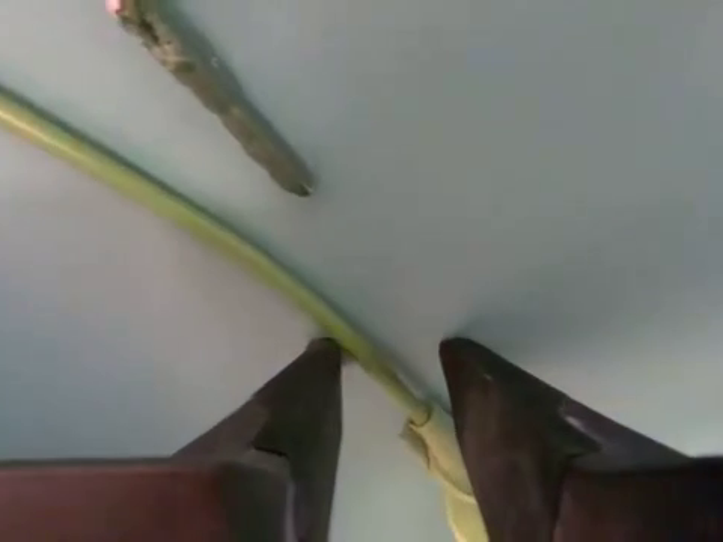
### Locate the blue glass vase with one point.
The camera can't see the blue glass vase from here.

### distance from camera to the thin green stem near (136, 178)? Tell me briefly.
I'd estimate 7.5 centimeters.

